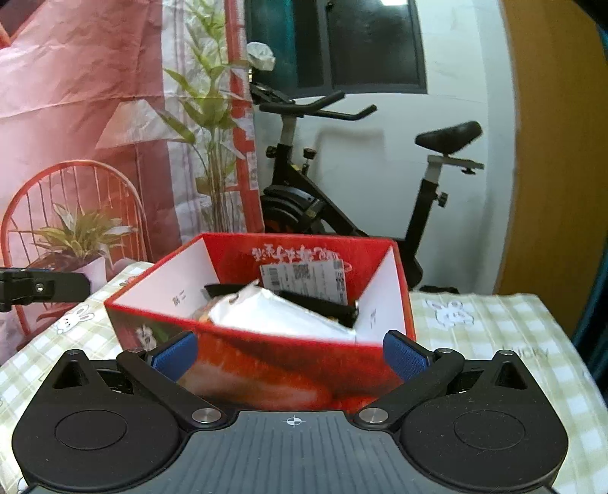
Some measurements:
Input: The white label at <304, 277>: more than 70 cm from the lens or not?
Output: No.
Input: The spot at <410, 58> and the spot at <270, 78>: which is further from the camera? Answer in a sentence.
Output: Comparing the spot at <270, 78> and the spot at <410, 58>, the more distant object is the spot at <270, 78>.
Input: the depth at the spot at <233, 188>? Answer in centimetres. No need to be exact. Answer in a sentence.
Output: From the look of it, the spot at <233, 188> is 97 cm from the camera.
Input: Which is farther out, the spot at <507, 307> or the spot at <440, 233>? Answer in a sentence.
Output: In this photo, of the spot at <507, 307> and the spot at <440, 233>, the more distant one is the spot at <440, 233>.
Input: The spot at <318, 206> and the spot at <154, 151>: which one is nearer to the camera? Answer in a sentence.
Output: Of the spot at <318, 206> and the spot at <154, 151>, the shallower in depth is the spot at <154, 151>.
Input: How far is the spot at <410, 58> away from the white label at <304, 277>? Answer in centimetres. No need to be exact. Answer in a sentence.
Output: The distance from the spot at <410, 58> to the white label at <304, 277> is 128 cm.
